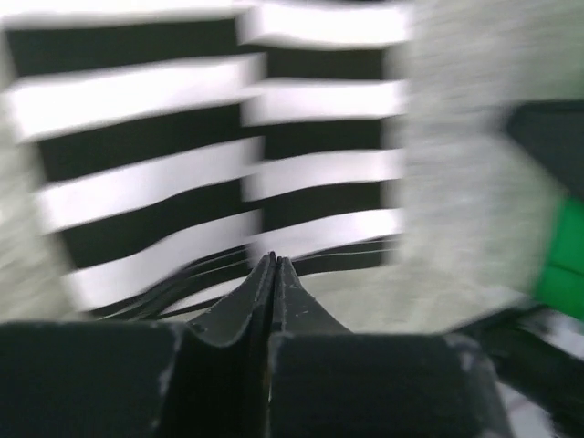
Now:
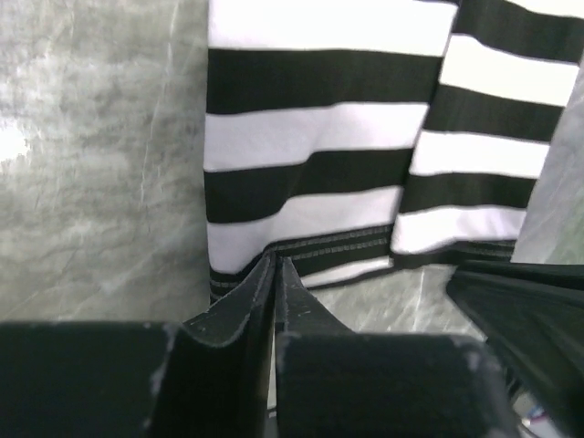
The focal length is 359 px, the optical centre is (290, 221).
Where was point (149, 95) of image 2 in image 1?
out of view
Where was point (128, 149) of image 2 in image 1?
out of view
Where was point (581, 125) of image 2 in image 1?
[430, 144]
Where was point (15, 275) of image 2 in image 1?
out of view
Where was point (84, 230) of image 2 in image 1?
out of view
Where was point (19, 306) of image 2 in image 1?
out of view
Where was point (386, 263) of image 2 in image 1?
hidden
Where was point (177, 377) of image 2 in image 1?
on the gripper
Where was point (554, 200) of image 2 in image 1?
[428, 211]
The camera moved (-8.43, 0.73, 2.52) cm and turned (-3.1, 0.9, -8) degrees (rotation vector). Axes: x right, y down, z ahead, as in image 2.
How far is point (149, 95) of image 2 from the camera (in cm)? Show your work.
In image 1: out of view, so can't triangulate
Estimated depth ≈ 11.1 cm
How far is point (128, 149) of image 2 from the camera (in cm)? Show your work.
In image 1: out of view, so can't triangulate
Estimated depth ≈ 11.4 cm
